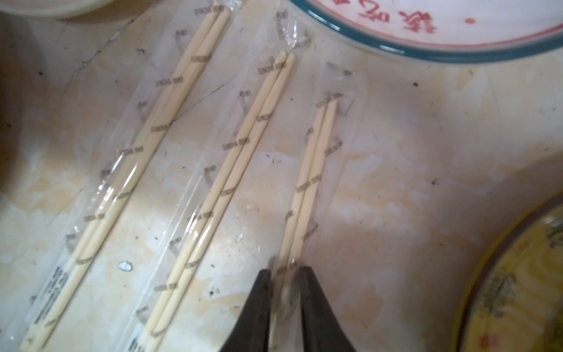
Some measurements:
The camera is 0.100 metres above the work surface.
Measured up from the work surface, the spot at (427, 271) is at 0.000 metres.
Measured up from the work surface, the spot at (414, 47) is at 0.020 metres.
